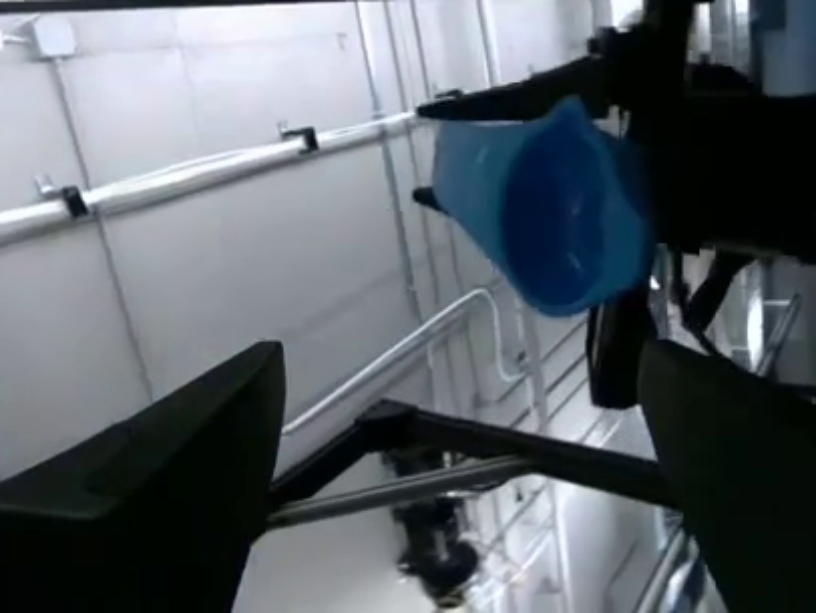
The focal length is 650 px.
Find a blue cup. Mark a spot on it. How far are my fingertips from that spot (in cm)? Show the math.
Where the fingertips would meet: pixel (458, 367), depth ≈ 10.9 cm
Blue cup: pixel (539, 181), depth ≈ 18.0 cm
Forward = object depth - fingertip depth = 18.0 - 10.9 = 7.1 cm
Right of the fingertips ≈ 2.9 cm
Down from the fingertips ≈ -3.9 cm
Straight-line distance = √(forward² + right² + down²) = √(7.1² + 2.9² + (-3.9)²) = 8.6 cm
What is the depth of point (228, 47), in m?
2.316
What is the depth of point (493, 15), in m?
3.233
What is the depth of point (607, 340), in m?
0.250
